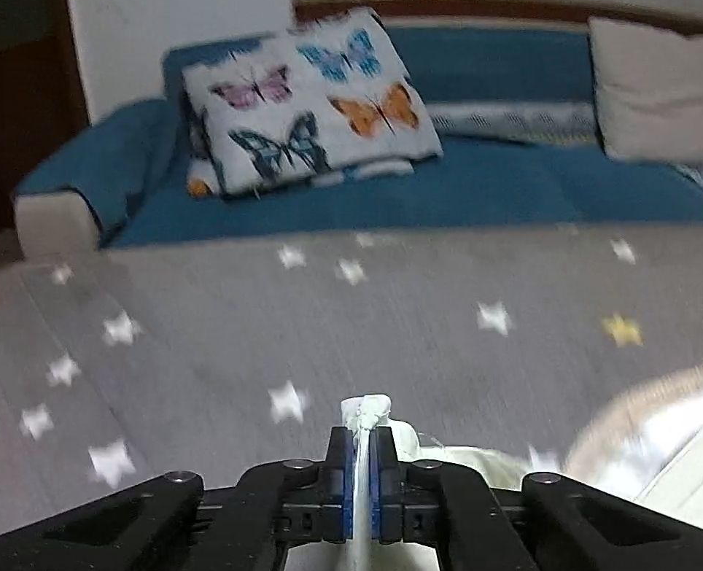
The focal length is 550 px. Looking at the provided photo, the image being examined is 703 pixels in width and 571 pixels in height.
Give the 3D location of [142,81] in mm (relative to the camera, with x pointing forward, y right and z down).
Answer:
(1768, -758, -746)

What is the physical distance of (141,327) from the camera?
13.98 inches

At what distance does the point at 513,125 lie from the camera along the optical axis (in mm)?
1669

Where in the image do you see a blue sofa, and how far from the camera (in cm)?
[503, 176], 141.3 cm

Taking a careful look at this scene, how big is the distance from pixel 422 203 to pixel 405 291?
0.942 metres

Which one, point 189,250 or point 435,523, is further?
point 189,250

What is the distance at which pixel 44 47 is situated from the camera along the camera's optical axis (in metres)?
1.699

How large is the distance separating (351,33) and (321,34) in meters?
0.089

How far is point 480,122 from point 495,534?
1.735 metres

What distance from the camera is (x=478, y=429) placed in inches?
10.29

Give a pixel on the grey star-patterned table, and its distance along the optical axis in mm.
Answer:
(211, 351), 328 mm

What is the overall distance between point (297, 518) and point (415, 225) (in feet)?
3.644

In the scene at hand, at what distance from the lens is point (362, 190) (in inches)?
53.23

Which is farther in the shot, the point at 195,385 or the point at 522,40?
the point at 522,40

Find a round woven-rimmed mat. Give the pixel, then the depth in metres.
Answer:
[649, 410], 0.261 metres

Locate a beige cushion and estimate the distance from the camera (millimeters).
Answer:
(671,103), 1483 millimeters

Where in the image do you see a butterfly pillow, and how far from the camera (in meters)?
[313,111], 1.389 meters

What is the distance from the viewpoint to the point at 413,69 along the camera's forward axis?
162.3 cm

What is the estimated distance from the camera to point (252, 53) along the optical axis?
145.7cm

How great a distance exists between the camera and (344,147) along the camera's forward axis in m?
1.381

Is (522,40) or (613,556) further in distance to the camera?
(522,40)

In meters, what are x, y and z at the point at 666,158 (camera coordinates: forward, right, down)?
(1.500, 1.008, -0.419)
